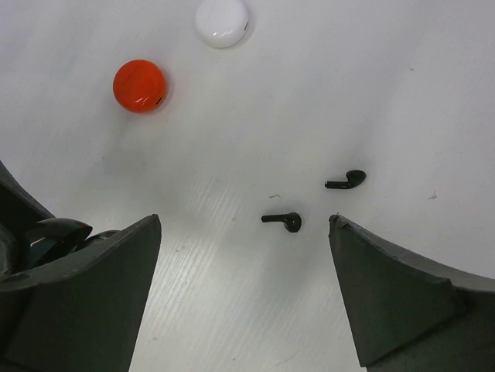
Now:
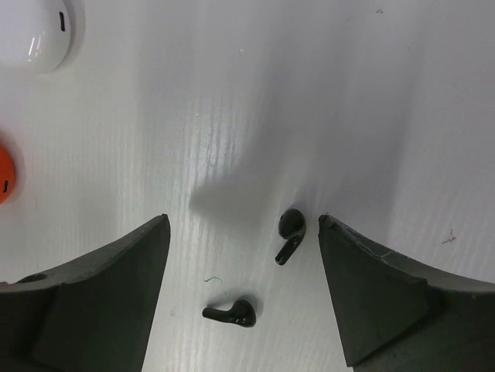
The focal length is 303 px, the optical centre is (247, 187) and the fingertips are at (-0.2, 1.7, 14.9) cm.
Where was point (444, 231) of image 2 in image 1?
[428, 190]
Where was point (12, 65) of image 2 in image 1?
[205, 35]
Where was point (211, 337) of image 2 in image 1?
[264, 237]
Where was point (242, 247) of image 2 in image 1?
[304, 174]
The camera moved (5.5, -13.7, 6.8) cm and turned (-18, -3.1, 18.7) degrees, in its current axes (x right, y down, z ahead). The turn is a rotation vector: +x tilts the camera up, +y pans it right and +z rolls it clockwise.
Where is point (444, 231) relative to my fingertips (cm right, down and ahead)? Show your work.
Match in image 1: (428, 190)
Lens distortion: small
With the camera's turn undone = (428, 190) rotated by (18, 3.1, -18.7) degrees = (441, 22)
Disparity in y = 22 - 231 = -209 px
Pixels from centre = 22 - 187 = -165 px
Depth = (focal length × move down - pixels from centre × move ahead) / disparity = (303 × (-13.7) - (-165) × 6.8) / (-209) = (-4151.1 - (-1122)) / (-209) = -3029.1 / (-209) = 14.5 cm
Right of the camera = (x - centre x) × depth / focal length = (444 - 247) × 14.5 / 303 = 9.4 cm
Down from the camera = (y - centre y) × depth / focal length = (231 - 187) × 14.5 / 303 = 2.1 cm
From the fingertips = (right, down, depth) - fingertips = (9.4, 2.1, 14.5) - (-0.2, 1.7, 14.9) = (9.6, 0.4, -0.4) cm
Is that point where the fingertips would close? no
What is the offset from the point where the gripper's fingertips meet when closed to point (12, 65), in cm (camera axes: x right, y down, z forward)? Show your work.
Match in image 1: (205, 35)
Lens distortion: small
With the camera's turn undone = (205, 35) rotated by (18, 3.1, -18.7) degrees = (139, -80)
Disparity in y = -80 - 65 = -145 px
Pixels from centre = -80 - 187 = -267 px
Depth = (focal length × move down - pixels from centre × move ahead) / disparity = (303 × (-13.7) - (-267) × 6.8) / (-145) = (-4151.1 - (-1815.6)) / (-145) = -2335.5 / (-145) = 16.1 cm
Right of the camera = (x - centre x) × depth / focal length = (12 - 247) × 16.1 / 303 = -12.5 cm
Down from the camera = (y - centre y) × depth / focal length = (65 - 187) × 16.1 / 303 = -6.5 cm
From the fingertips = (right, down, depth) - fingertips = (-12.5, -6.5, 16.1) - (-0.2, 1.7, 14.9) = (-12.3, -8.2, 1.2) cm
Is that point where the fingertips would close? no
